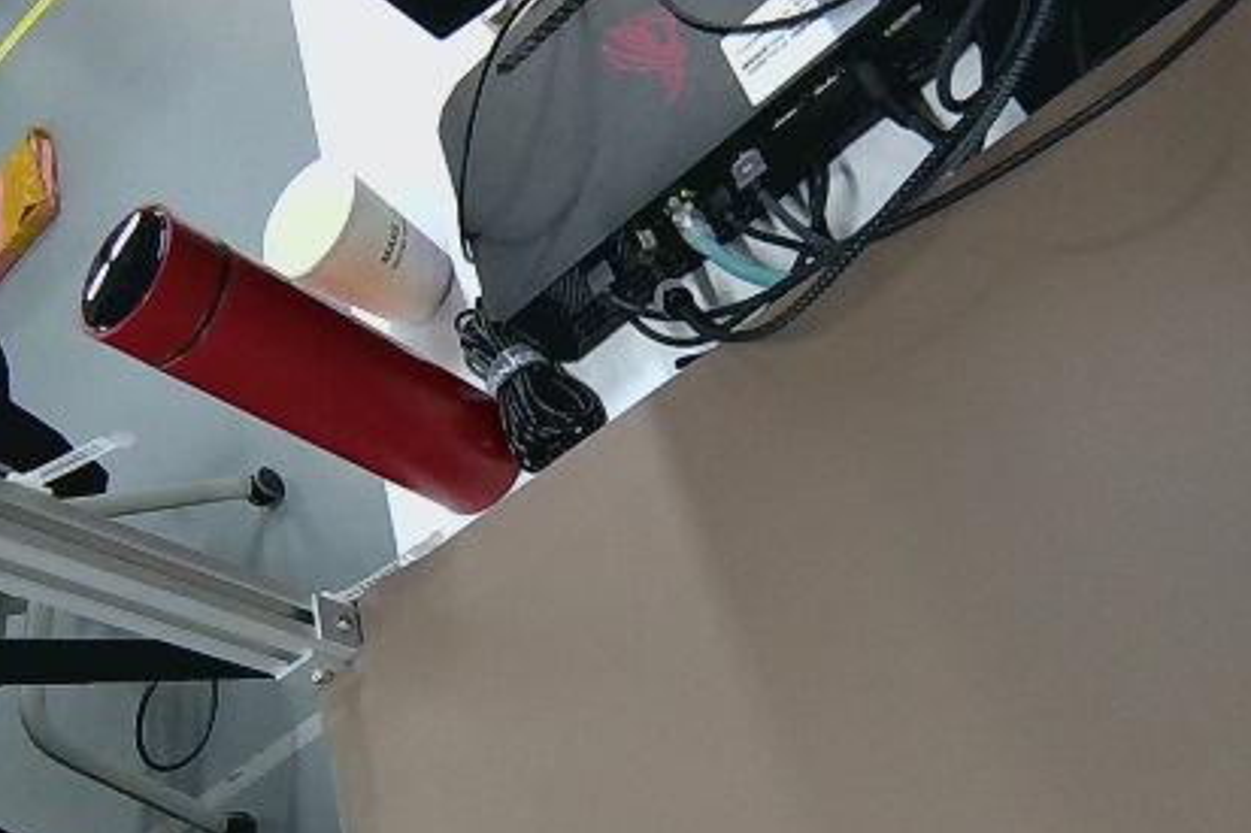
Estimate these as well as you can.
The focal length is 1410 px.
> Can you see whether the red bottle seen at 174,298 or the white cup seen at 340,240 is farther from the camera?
The white cup, by depth.
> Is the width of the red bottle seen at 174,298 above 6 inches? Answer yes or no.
no
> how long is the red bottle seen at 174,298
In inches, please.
close to 9.0 inches
